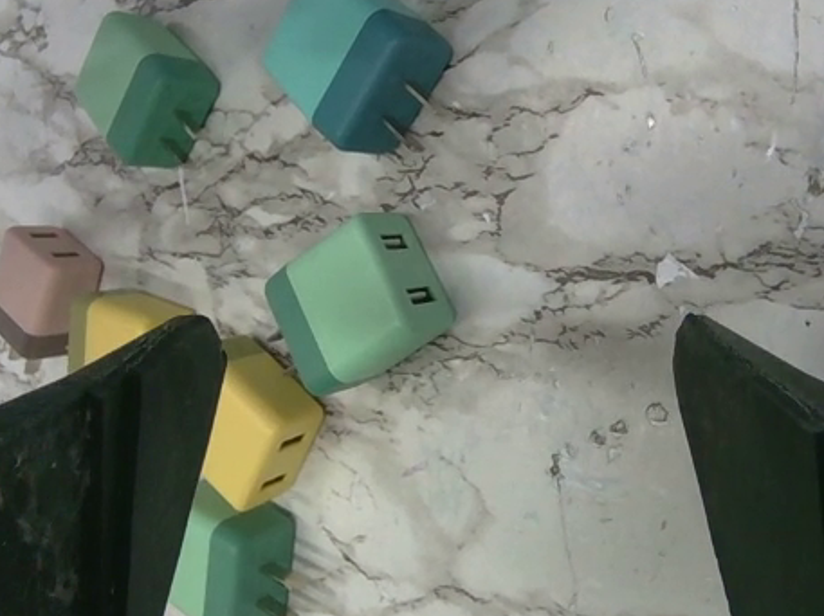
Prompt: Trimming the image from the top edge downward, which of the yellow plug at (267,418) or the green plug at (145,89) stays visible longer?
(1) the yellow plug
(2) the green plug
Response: (1)

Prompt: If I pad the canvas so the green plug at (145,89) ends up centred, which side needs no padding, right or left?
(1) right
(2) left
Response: (1)

